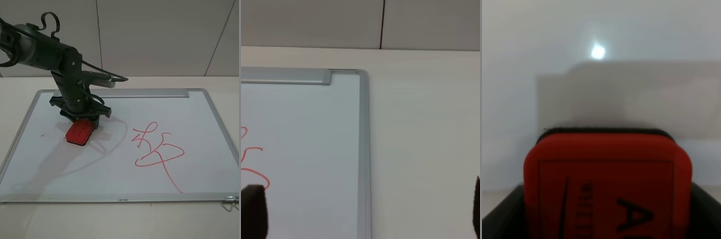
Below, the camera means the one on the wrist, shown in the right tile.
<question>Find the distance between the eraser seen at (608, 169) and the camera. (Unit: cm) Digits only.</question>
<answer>8.5</answer>
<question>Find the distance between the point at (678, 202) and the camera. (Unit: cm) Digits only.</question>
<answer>8.6</answer>
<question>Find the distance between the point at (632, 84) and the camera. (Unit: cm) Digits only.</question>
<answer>10.4</answer>
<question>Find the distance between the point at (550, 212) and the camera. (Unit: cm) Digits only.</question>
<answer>8.6</answer>
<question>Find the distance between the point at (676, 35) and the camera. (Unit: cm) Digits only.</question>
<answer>10.0</answer>
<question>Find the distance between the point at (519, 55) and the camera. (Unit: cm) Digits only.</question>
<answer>10.1</answer>
